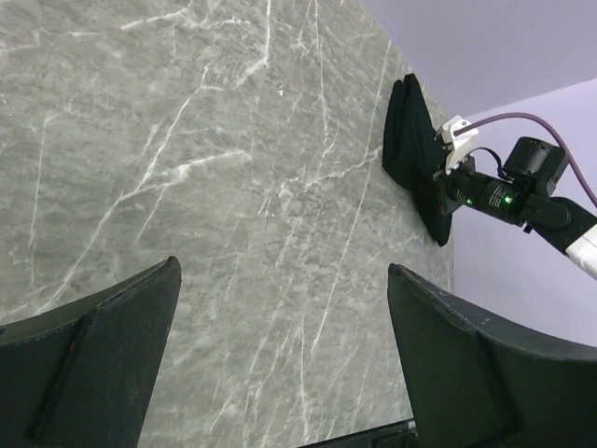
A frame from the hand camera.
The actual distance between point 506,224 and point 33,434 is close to ninety-two centimetres.
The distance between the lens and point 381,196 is sixty-two centimetres.
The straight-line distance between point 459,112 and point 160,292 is ninety-nine centimetres.
